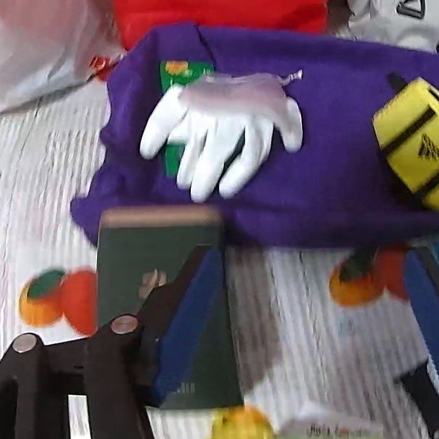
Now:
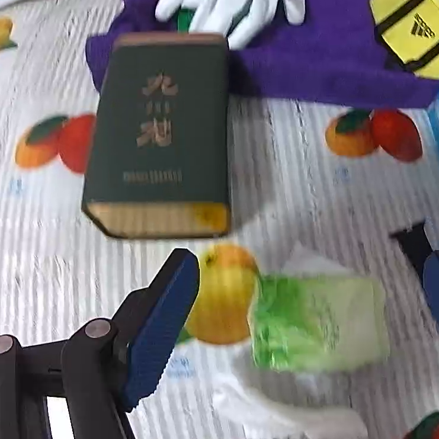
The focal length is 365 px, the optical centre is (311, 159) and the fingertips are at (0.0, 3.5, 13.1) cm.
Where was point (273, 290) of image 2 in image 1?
out of view
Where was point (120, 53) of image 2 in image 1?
[110, 235]
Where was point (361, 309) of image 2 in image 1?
out of view
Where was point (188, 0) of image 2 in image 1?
[174, 134]
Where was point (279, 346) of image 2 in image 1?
out of view
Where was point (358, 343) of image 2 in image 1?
out of view
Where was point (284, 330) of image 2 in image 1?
out of view
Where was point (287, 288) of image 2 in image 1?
out of view
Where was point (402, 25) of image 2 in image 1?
[408, 147]
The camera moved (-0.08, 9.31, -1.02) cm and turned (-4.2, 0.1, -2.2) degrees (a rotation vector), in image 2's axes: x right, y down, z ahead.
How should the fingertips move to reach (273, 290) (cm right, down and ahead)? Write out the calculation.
Match in image 1: out of view, so can't triangulate
Depth by eye ≈ 18.7 cm
Right of the camera ≈ -2.0 cm
Down from the camera ≈ 7.1 cm
From the fingertips = (right, down, depth) - fingertips = (-2.0, 7.1, 18.7) - (0.0, 3.5, 13.1) = (-2.0, 3.6, 5.6) cm
Would closing now pinch that exact spot? no
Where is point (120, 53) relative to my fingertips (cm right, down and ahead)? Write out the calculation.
Match in image 1: (110, 235)
Lens distortion: too large to triangulate
Depth by eye ≈ 19.8 cm
Right of the camera ≈ -11.9 cm
Down from the camera ≈ -6.6 cm
From the fingertips = (right, down, depth) - fingertips = (-11.9, -6.6, 19.8) - (0.0, 3.5, 13.1) = (-11.9, -10.1, 6.7) cm
Would closing now pinch that exact spot? no
